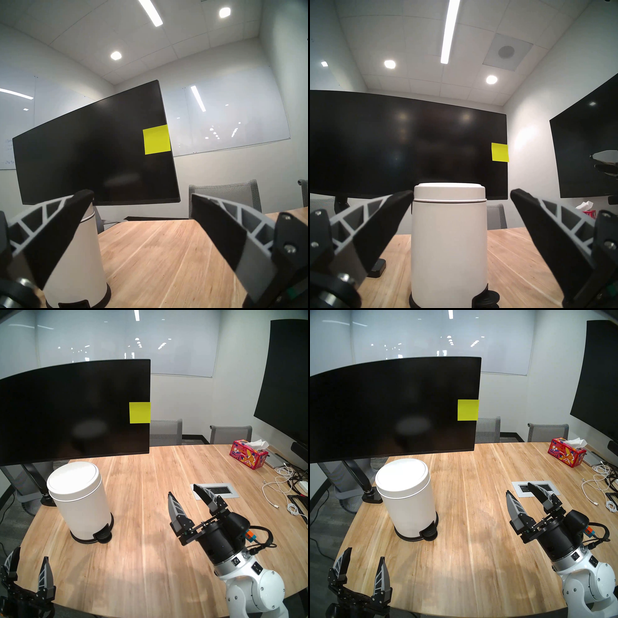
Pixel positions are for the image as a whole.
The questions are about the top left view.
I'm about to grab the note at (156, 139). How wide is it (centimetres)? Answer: My estimate is 7.5 cm.
